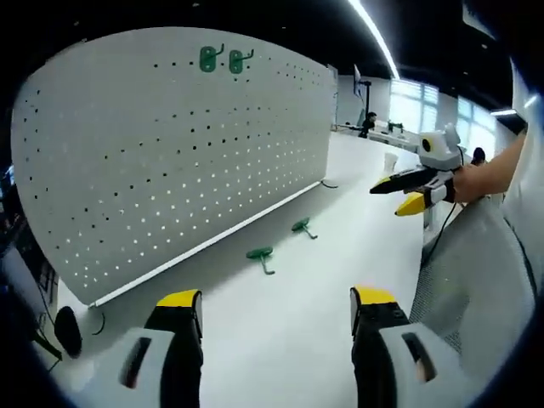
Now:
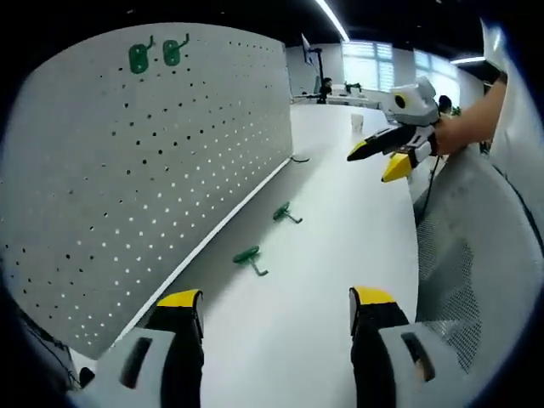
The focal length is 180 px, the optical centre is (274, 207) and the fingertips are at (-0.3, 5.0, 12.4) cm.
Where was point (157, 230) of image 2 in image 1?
[174, 215]
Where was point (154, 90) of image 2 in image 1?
[215, 90]
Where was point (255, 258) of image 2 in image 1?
[266, 258]
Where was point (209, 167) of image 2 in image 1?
[247, 169]
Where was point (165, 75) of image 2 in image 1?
[227, 79]
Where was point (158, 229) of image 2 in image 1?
[175, 214]
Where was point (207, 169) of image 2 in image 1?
[245, 171]
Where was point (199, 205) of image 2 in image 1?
[228, 200]
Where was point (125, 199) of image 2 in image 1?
[152, 179]
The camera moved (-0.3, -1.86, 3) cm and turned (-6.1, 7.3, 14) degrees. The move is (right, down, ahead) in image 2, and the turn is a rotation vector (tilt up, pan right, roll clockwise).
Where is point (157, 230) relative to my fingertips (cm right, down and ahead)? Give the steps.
Same point in image 1: (174, 215)
Lens distortion: too large to triangulate
Depth: about 21.3 cm
Right of the camera: about -16.3 cm
Down from the camera: about 3.3 cm
Offset = (right, down, depth) - fingertips = (-16.3, 3.3, 21.3) - (-0.3, 5.0, 12.4) = (-16.0, -1.7, 8.9) cm
If I closed now, would that point be between the fingertips? no
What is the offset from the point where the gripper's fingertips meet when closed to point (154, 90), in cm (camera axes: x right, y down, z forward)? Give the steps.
Same point in image 1: (215, 90)
Lens distortion: too large to triangulate
Depth: about 15.1 cm
Right of the camera: about -15.0 cm
Down from the camera: about -14.6 cm
Offset = (right, down, depth) - fingertips = (-15.0, -14.6, 15.1) - (-0.3, 5.0, 12.4) = (-14.7, -19.6, 2.7) cm
If I closed now, would that point be between the fingertips? no
